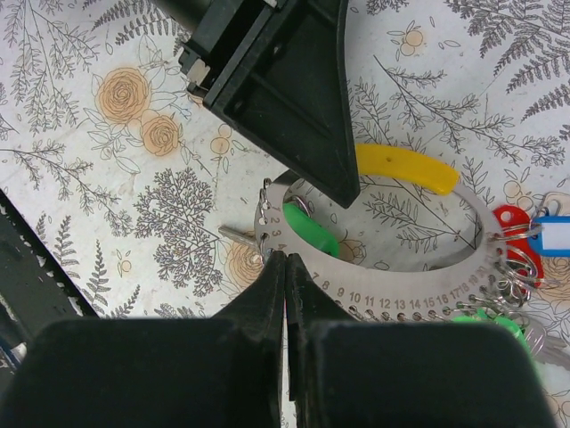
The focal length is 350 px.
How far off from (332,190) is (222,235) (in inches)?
3.17

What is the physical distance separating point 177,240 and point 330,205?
10.1cm

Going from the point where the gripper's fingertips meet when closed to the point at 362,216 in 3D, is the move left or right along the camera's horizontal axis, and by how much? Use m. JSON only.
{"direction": "right", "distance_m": 0.045}

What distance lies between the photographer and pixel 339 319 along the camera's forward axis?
3.14 inches

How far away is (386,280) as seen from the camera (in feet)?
0.55

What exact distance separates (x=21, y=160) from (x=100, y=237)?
0.278 ft

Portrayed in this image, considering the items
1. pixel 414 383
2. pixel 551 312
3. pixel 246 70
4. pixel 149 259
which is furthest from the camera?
pixel 149 259

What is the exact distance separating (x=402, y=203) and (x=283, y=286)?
0.402ft

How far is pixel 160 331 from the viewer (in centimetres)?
3.4

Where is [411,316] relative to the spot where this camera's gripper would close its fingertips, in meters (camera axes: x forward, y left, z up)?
(0.016, -0.059, -0.028)

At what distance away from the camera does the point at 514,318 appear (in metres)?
0.18

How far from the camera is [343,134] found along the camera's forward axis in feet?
0.56

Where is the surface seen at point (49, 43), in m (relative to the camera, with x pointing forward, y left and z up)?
(0.247, 0.171, 0.125)

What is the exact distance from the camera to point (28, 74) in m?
0.25

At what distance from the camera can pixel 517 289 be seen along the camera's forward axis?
185 mm

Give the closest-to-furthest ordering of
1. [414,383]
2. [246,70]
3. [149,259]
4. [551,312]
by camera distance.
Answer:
[414,383]
[246,70]
[551,312]
[149,259]

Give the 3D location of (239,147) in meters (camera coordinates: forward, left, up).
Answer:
(0.221, 0.031, 0.045)

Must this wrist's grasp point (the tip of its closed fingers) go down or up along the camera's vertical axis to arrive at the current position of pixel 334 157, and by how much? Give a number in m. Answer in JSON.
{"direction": "up", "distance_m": 0.049}

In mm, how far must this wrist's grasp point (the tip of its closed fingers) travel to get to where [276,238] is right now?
19

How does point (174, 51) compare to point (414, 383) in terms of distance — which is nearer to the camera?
point (414, 383)

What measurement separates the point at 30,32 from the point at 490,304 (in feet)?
1.14

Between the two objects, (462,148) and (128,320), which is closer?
(128,320)

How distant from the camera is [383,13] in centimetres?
20.9

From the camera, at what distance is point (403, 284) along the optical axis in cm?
16.8

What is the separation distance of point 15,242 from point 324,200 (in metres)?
0.22

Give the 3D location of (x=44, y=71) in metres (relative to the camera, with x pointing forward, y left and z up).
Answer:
(0.247, 0.175, 0.105)

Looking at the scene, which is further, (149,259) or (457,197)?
(149,259)
